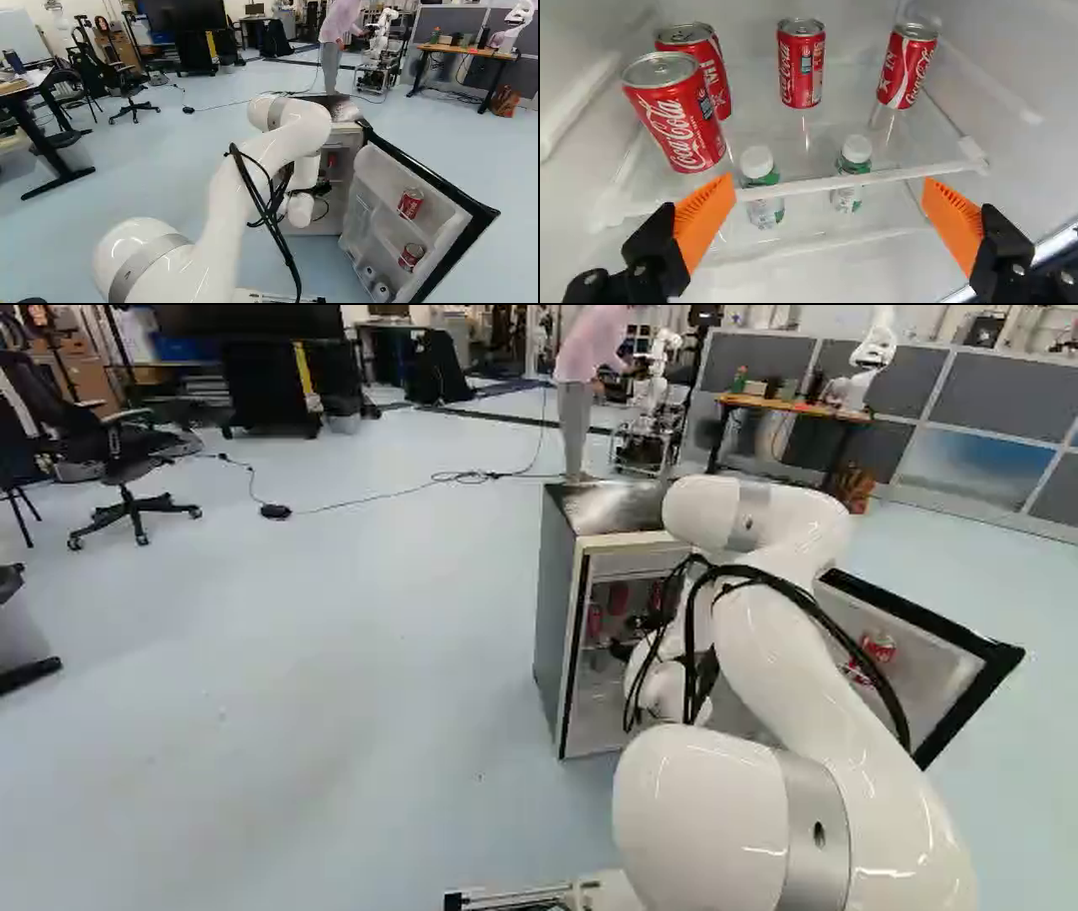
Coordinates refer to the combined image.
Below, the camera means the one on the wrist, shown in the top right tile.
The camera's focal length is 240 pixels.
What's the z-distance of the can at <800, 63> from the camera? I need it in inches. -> 10.7 inches
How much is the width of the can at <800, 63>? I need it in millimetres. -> 54 millimetres
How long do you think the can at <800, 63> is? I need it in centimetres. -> 10.9 centimetres
